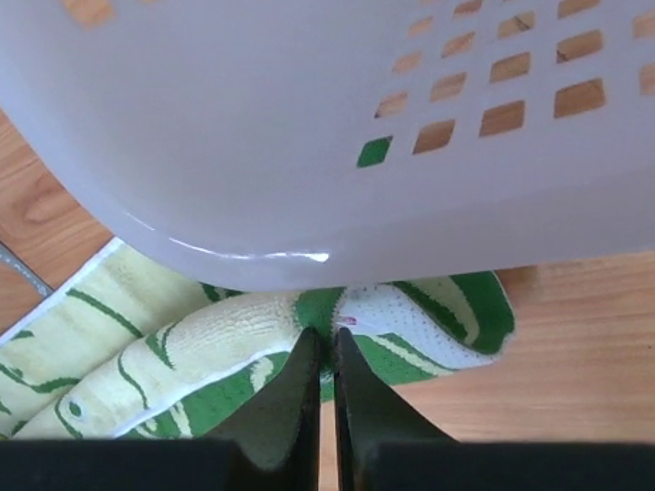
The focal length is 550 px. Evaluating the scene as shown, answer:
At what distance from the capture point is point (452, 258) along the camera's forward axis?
7.9 cm

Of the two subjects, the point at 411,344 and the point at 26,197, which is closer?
the point at 411,344

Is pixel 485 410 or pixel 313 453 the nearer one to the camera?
pixel 313 453

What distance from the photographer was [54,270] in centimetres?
31.4

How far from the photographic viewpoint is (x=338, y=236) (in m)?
0.086

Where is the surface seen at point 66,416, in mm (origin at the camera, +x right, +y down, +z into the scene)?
(-179, 118, 373)

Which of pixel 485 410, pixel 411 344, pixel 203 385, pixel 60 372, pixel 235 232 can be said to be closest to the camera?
pixel 235 232

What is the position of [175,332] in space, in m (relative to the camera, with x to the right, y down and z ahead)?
(-0.073, 0.042, 0.264)

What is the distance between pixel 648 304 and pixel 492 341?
5.3 centimetres

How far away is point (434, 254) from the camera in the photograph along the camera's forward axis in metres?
0.080

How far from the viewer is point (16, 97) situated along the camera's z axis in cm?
9.1

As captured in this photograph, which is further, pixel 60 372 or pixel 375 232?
pixel 60 372

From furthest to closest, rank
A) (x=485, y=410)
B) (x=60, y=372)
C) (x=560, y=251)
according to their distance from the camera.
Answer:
(x=60, y=372) → (x=485, y=410) → (x=560, y=251)

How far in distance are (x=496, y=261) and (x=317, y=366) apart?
0.052 meters

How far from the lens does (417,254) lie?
8.1 centimetres

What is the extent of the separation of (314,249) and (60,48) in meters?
0.052

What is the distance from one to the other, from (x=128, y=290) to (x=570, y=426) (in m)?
0.226

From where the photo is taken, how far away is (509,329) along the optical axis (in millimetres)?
190

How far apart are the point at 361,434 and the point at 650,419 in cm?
18.1

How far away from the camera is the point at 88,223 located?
0.911 feet

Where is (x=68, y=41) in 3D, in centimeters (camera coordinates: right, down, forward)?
(-4.3, -3.4, 9.2)

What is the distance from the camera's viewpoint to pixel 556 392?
0.717 feet

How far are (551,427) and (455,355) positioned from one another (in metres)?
0.080
